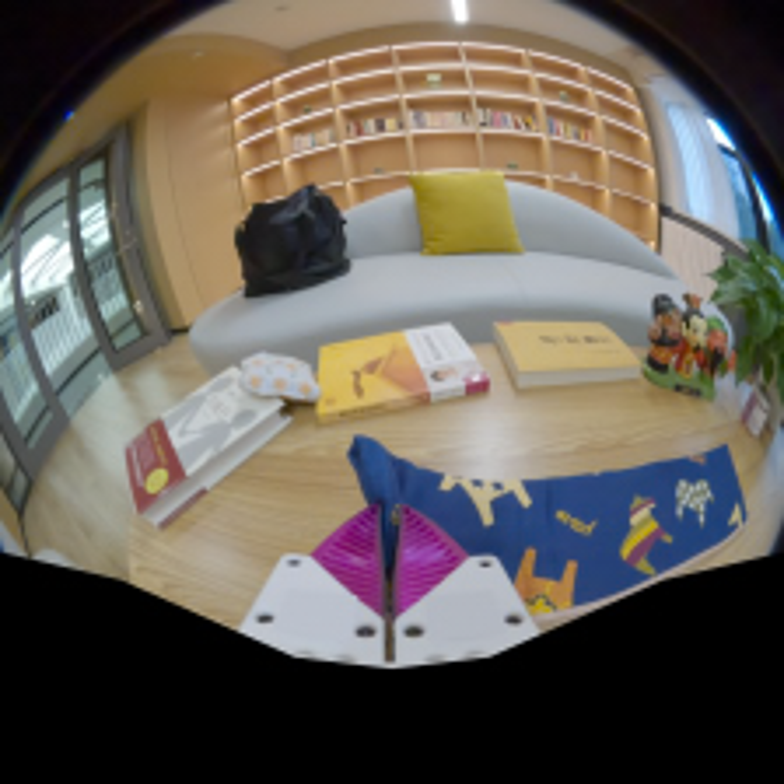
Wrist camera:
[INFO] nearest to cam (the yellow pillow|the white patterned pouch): the white patterned pouch
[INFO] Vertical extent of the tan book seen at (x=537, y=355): 2.7 cm
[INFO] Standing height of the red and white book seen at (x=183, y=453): 4.0 cm
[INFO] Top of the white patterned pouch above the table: 6.4 cm
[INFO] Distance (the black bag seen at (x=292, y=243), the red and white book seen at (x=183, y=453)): 75.0 cm
